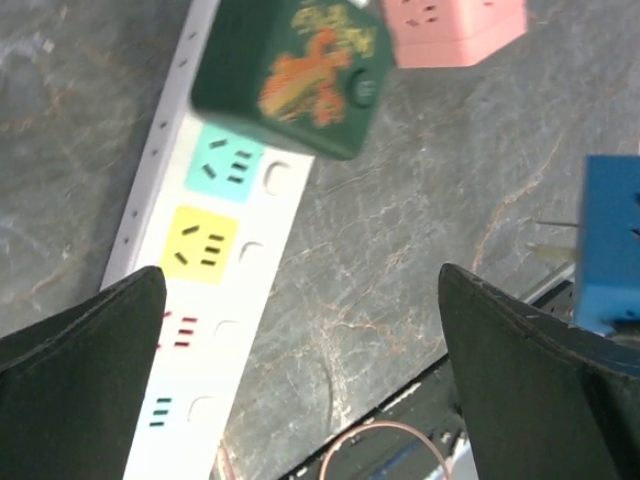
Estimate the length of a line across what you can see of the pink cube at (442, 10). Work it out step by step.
Actual size ~ 8.1 cm
Opposite edges: (385, 15), (525, 3)
Size in pixels = sqrt((525 - 385)**2 + (15 - 3)**2) = 141 px
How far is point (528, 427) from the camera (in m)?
0.090
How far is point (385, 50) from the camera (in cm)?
18.4
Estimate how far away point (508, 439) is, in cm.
9.8
